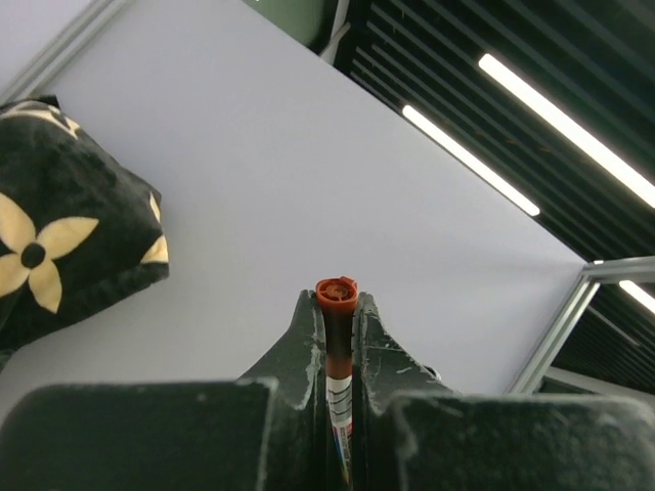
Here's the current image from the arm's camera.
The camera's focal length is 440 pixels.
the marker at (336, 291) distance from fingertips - 1.4 centimeters
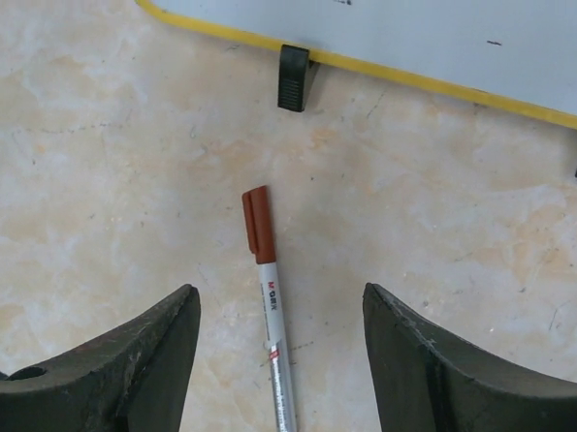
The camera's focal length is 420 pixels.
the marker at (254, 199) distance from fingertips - 8.7 centimeters
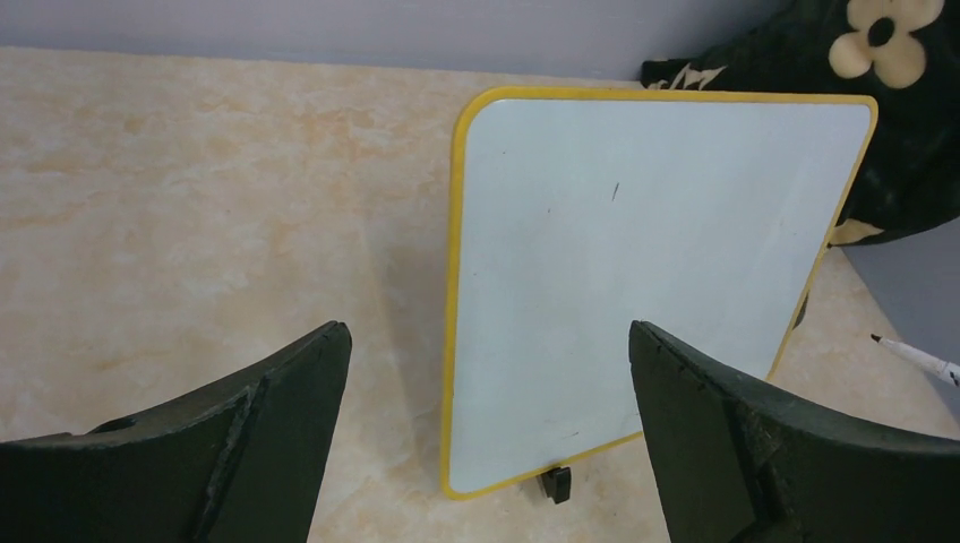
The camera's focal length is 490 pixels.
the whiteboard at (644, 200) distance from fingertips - 18.9 centimeters
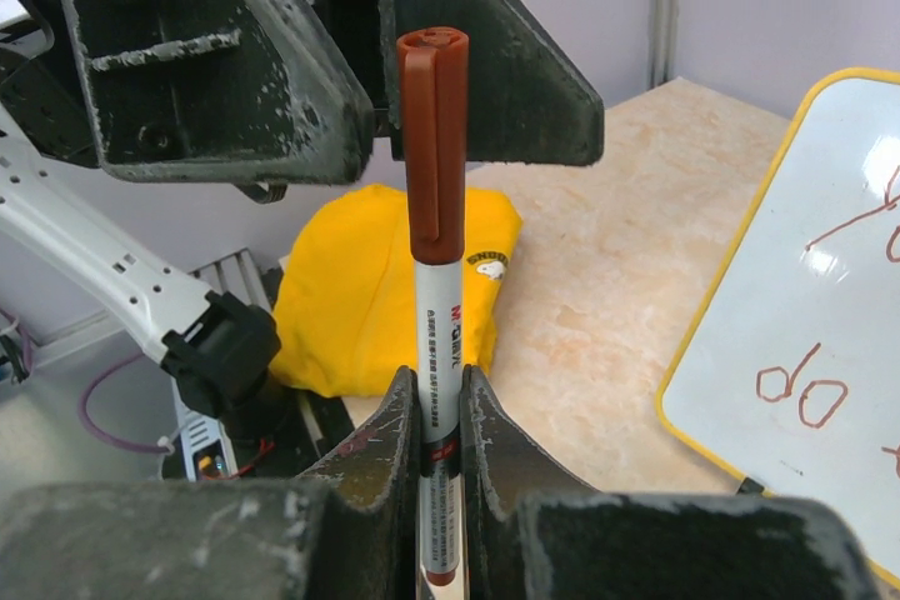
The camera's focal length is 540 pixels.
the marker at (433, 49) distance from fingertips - 8.8 centimeters
